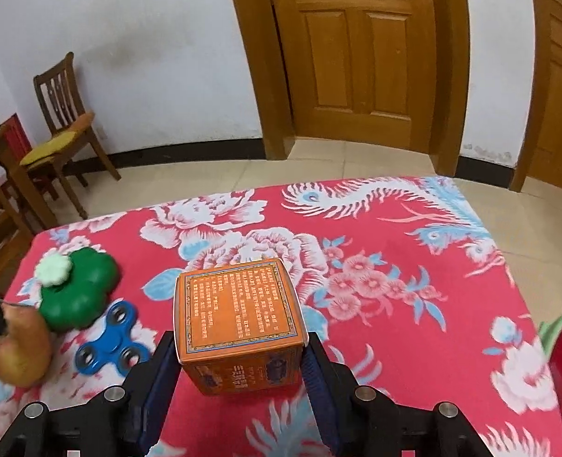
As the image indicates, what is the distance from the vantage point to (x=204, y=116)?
4.592ft

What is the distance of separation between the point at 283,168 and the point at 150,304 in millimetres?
1272

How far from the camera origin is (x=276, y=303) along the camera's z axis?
4.23 inches

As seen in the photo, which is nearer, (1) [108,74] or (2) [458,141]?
(2) [458,141]

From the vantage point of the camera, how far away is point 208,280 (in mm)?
116

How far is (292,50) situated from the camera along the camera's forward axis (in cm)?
130.6

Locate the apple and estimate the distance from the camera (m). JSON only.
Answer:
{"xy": [20, 353], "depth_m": 0.129}

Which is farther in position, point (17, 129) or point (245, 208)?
point (17, 129)

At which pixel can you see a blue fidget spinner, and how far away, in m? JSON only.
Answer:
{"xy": [113, 348], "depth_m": 0.171}

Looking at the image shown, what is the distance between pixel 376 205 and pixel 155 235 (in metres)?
0.22

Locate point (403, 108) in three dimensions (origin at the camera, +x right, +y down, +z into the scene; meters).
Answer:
(0.652, -0.637, 1.319)

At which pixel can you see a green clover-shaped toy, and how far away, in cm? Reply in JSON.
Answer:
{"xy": [78, 288], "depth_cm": 20.0}

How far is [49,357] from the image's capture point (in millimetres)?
159

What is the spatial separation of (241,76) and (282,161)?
1.609 feet

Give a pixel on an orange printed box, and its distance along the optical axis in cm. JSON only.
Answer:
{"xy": [238, 313], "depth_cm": 10.4}

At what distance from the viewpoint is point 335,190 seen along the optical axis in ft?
0.96

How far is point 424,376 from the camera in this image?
146 millimetres

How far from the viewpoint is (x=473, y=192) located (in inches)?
45.56

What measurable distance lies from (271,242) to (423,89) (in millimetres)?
1410

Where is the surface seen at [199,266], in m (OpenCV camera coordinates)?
(-0.069, 0.032, 0.233)

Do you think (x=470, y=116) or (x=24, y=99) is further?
(x=24, y=99)
